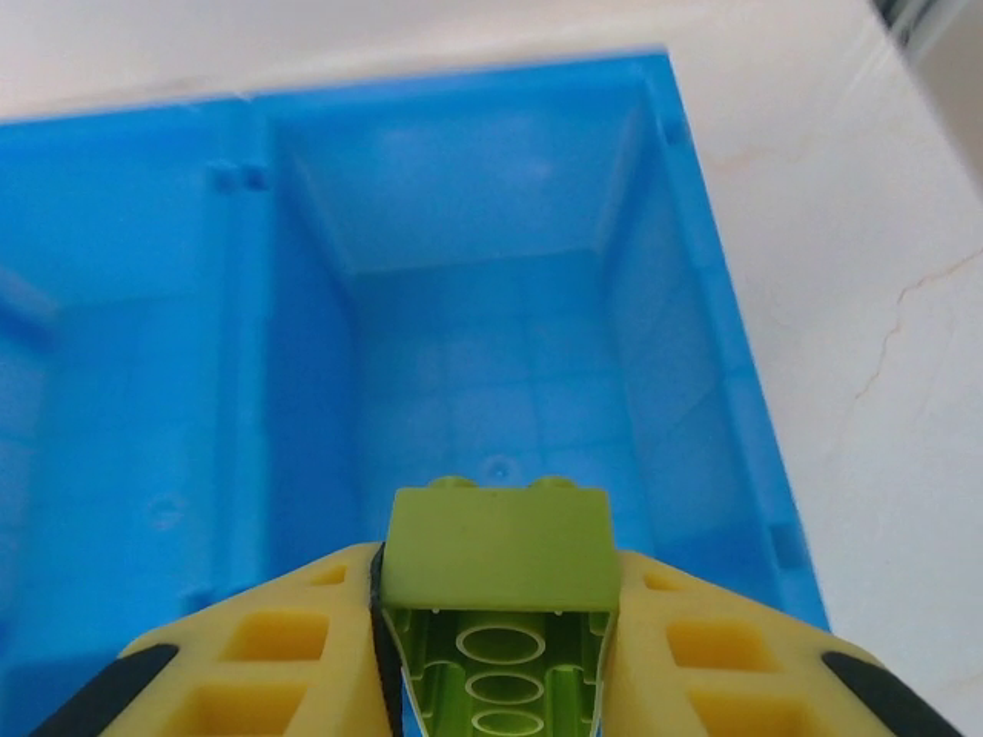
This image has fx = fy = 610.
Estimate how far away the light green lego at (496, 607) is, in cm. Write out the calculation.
True span ≈ 2.8 cm
Edges: (384, 607), (616, 607)
Span in pixels = 616 − 384 = 232 px
Depth = focal length × true span ÷ span in pixels = 610 × 2.8 ÷ 232 = 7.4 cm
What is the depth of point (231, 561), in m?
0.158
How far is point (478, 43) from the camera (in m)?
0.368
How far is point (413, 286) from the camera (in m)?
0.307
